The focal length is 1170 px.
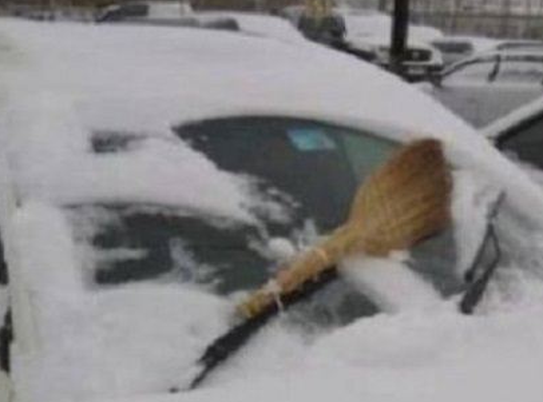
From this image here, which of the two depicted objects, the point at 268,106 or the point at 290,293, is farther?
the point at 268,106

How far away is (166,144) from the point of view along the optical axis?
9.04 feet

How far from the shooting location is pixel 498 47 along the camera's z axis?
1338 cm

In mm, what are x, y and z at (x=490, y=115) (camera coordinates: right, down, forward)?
(2210, -868, 11795)

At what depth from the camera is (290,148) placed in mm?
2966

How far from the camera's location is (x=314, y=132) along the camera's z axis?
303cm

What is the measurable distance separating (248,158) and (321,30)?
27.4 metres

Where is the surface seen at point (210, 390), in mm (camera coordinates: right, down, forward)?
(-113, 352, 2166)

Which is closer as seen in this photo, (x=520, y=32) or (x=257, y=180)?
(x=257, y=180)

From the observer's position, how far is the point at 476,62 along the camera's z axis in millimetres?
12844

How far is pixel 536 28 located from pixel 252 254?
74.0m

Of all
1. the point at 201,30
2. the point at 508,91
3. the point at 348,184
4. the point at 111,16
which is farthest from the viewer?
the point at 111,16

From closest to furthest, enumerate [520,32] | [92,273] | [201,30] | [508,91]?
[92,273] → [201,30] → [508,91] → [520,32]

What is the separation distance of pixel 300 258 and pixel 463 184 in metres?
0.69

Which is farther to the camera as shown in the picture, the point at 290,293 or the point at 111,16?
the point at 111,16

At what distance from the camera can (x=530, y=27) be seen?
76257 mm

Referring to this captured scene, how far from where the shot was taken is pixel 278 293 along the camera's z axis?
2.47m

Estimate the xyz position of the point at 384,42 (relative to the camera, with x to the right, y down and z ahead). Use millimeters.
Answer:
(2716, -3819, 28237)

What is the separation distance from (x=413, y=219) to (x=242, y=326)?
0.63 metres

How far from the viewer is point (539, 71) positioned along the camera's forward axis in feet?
40.7

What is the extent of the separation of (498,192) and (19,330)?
1413mm

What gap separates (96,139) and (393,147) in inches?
33.2

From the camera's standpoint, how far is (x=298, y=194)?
2.87m
